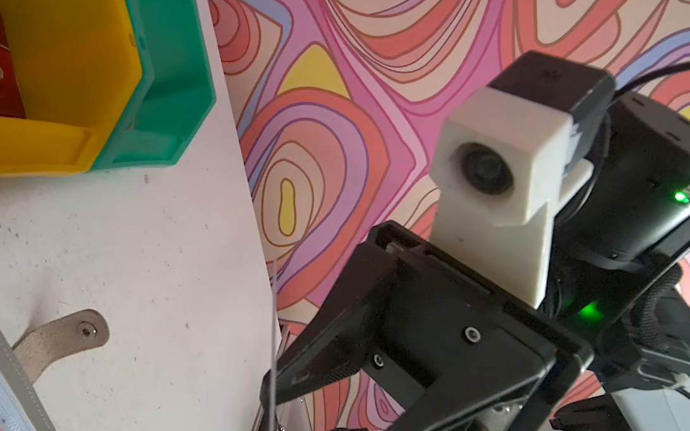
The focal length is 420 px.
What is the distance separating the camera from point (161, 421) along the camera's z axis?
310 mm

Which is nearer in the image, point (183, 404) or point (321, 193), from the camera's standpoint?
point (183, 404)

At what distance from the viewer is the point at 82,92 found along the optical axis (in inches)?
8.39

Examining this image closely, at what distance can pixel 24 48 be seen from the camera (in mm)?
211

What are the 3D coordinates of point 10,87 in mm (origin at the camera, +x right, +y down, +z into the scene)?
(-179, -65, 203)

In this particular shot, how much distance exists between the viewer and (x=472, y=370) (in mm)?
160

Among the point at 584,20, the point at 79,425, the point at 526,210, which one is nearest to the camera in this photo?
the point at 526,210

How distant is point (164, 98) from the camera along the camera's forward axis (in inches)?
13.20

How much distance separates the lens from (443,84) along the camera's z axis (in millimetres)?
695

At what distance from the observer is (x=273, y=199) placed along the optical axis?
0.740 meters

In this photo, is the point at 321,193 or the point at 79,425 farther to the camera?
the point at 321,193

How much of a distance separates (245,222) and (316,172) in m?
0.162

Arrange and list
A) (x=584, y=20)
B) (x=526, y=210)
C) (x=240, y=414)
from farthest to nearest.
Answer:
(x=584, y=20) > (x=240, y=414) > (x=526, y=210)

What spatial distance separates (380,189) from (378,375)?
20.78 inches

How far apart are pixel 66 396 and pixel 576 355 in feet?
0.837

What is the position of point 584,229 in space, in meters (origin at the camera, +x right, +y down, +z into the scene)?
(0.110, 0.008, 0.225)

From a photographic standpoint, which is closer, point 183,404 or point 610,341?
point 610,341

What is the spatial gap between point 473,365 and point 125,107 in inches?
8.22

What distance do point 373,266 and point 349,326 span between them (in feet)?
0.087

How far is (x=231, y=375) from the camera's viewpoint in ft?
1.549

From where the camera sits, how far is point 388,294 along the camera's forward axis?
200 millimetres

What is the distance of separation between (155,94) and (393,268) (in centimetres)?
25.6

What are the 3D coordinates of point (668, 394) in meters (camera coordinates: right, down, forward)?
(0.240, 0.130, 0.365)
